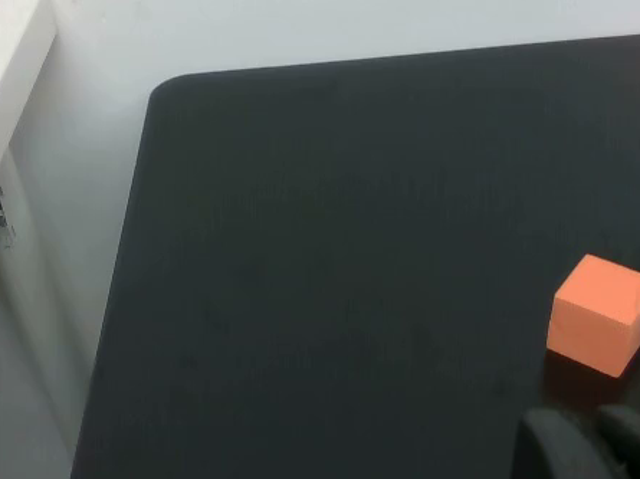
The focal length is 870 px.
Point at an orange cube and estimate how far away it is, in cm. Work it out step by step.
Pixel: (604, 302)
Opposite edges: (582, 362), (620, 266)
Size in pixels = √((620 - 582)² + (362 - 266)²) = 103 px
Physical size ≈ 5.3 cm
Distance from the camera = focal length · physical size / size in pixels = 870 · 5.3 / 103 = 44.8 cm
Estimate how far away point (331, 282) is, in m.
0.521
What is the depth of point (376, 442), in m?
0.429
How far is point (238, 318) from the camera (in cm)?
50.5
